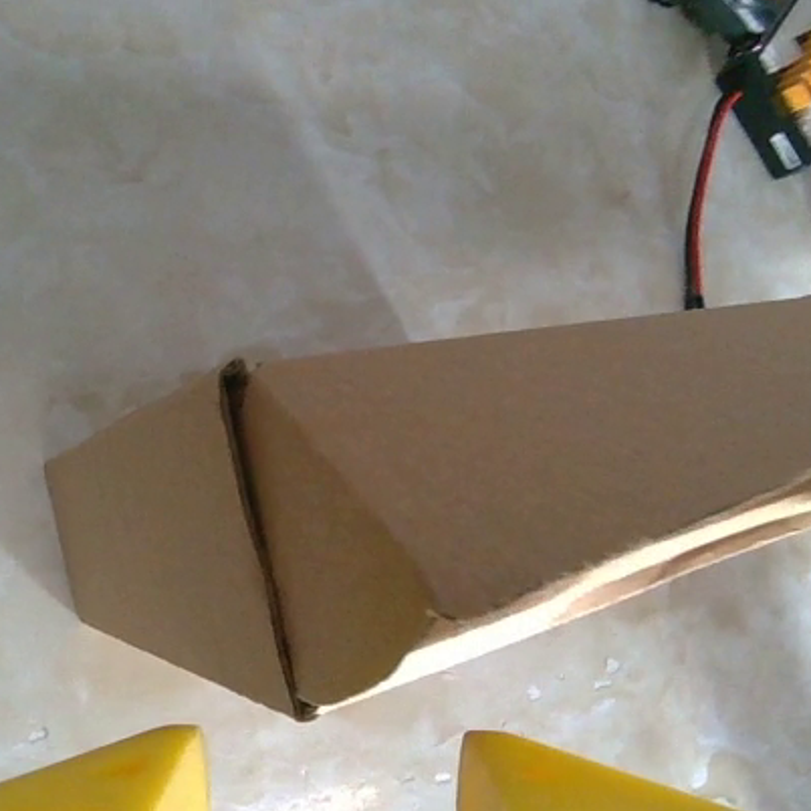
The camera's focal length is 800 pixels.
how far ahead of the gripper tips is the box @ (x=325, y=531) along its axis It's 0.021 m.
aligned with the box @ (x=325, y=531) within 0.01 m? No
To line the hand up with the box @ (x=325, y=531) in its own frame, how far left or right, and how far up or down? Move the gripper 0.001 m to the left and 0.020 m up.
